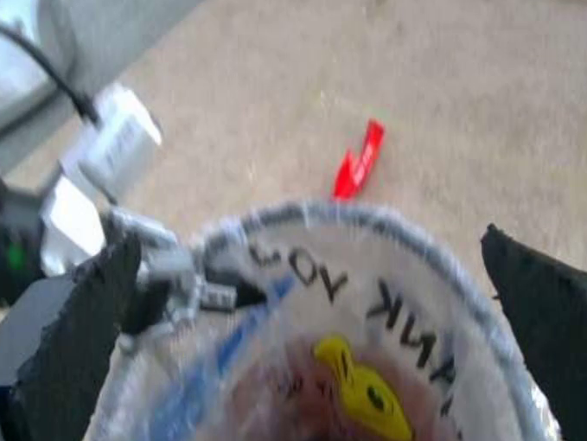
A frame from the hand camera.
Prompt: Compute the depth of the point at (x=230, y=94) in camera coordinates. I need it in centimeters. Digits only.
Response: 112.5

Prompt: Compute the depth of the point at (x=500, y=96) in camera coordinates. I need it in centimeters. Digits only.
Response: 104.0

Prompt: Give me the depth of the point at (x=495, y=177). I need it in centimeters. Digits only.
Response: 88.6

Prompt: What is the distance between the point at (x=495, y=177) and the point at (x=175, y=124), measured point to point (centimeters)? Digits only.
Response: 75.3

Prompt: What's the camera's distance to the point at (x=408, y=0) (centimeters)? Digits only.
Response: 134.4

